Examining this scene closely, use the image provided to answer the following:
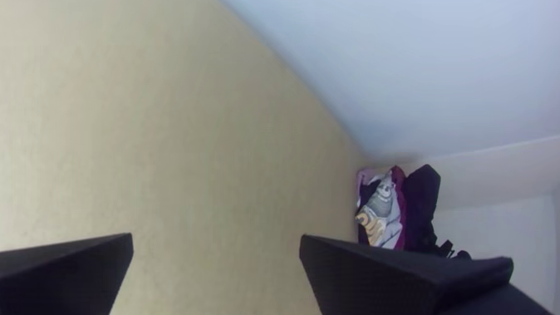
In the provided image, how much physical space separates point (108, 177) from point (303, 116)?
443mm

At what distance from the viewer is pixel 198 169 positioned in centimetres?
34.1

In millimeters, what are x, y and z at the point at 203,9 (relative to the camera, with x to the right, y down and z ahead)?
(-111, -238, 402)

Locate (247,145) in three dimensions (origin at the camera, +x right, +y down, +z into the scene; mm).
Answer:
(-49, -19, 431)

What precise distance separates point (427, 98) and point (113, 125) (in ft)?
2.830

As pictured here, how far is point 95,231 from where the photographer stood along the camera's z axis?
0.215m

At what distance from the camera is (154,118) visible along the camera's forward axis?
0.975 feet

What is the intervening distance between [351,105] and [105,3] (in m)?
0.764

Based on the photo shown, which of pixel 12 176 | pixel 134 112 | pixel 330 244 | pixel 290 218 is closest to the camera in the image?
pixel 330 244

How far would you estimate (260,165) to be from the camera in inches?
17.71

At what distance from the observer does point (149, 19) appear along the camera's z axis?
30.9 cm

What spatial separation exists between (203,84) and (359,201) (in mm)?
611

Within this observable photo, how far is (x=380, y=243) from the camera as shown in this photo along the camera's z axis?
76.2 centimetres

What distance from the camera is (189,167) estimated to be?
1.081 ft

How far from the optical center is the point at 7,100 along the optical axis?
0.518 ft

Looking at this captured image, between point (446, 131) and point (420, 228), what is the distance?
44.0cm

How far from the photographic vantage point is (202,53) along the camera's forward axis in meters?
0.382

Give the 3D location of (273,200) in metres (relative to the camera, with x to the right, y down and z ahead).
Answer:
(-0.009, 0.070, 0.464)

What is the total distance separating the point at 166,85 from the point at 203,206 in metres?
0.156

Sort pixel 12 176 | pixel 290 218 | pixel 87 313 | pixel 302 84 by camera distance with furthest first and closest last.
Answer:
pixel 302 84 → pixel 290 218 → pixel 12 176 → pixel 87 313

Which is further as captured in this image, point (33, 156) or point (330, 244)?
point (33, 156)

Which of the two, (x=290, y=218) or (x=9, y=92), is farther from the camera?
(x=290, y=218)

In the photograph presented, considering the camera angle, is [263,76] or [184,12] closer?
[184,12]
